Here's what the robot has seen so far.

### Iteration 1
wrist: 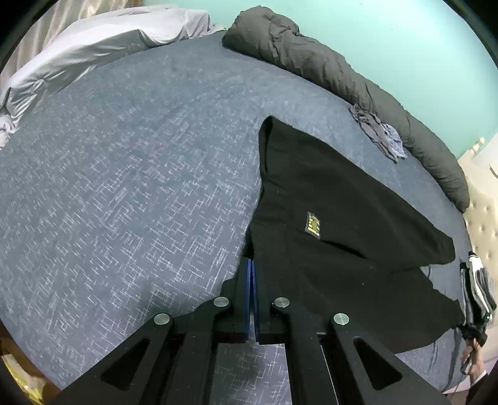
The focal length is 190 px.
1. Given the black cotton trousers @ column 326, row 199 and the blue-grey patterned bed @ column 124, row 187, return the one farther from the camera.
the black cotton trousers

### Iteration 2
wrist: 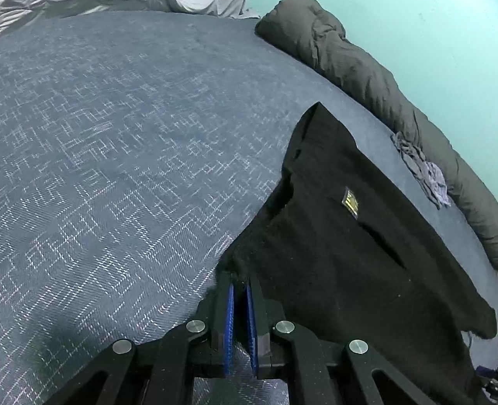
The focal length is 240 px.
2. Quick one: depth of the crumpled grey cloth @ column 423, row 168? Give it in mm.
around 641 mm
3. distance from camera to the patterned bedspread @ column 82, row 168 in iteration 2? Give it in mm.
around 132 mm
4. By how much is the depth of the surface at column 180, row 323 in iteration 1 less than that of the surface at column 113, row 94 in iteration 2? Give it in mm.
125 mm
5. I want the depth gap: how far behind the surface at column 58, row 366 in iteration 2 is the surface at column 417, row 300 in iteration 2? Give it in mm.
around 140 mm
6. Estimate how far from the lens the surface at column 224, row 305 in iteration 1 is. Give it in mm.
around 75 mm
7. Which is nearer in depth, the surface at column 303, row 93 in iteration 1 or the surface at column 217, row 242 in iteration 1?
the surface at column 217, row 242 in iteration 1
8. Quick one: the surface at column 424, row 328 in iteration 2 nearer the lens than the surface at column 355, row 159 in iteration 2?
yes
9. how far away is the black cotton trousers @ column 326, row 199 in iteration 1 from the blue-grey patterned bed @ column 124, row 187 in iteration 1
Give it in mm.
around 282 mm
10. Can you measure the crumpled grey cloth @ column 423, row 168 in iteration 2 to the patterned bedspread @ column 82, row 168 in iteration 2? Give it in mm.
around 869 mm
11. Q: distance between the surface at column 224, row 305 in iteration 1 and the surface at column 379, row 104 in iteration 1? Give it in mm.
around 959 mm
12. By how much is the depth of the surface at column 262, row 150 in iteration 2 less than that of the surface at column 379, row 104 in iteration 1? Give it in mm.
365 mm
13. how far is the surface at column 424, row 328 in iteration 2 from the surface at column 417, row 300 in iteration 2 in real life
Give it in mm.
around 35 mm
